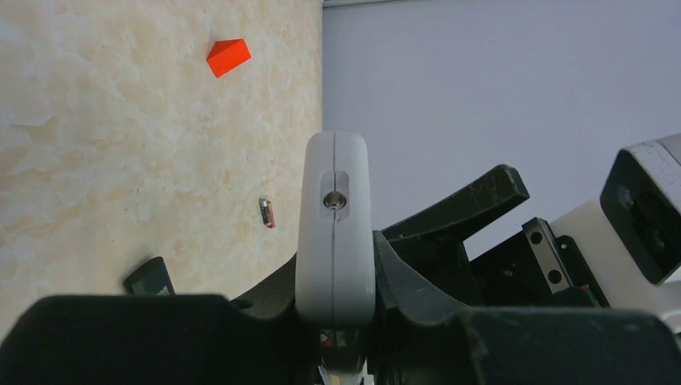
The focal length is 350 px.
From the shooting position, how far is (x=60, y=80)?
22.5cm

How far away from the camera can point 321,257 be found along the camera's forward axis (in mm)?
78

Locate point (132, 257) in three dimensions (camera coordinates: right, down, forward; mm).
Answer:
(-176, 53, 284)

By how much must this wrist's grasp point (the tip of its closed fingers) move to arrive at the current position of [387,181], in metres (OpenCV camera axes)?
(0.102, -0.046, 0.711)

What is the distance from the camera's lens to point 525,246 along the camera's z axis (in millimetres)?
183

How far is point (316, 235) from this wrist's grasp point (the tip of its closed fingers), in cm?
6.9

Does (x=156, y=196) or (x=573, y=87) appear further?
(x=573, y=87)

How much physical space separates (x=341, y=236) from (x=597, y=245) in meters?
0.140

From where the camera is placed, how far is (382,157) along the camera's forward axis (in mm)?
860

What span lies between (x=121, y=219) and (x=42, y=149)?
3.02 inches

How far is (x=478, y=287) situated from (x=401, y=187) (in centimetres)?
66.9

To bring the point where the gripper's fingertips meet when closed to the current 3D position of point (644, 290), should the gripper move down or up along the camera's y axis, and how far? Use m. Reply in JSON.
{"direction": "down", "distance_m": 0.022}

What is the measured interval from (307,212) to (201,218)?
1.066 ft

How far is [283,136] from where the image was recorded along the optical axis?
59.6 cm

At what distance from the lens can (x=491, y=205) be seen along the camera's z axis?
0.170 meters

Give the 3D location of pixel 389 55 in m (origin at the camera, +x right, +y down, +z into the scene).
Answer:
(0.105, -0.337, 0.851)

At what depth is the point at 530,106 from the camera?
78.8 cm

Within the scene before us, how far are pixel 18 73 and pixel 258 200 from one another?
1.056 ft

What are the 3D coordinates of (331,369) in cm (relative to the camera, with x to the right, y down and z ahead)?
(-0.4, 5.2, 10.2)

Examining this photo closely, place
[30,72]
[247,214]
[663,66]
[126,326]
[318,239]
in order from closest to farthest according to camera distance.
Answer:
1. [126,326]
2. [318,239]
3. [30,72]
4. [247,214]
5. [663,66]

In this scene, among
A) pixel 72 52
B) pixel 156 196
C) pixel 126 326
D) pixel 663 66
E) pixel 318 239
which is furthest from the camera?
pixel 663 66

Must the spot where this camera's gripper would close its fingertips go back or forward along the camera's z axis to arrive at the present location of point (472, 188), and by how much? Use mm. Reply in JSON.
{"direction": "forward", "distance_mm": 31}

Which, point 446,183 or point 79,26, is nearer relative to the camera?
point 79,26

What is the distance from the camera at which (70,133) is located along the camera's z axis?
231 mm

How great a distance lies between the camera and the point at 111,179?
0.262 metres

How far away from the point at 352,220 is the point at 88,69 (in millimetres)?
262

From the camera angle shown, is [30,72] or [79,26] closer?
[30,72]
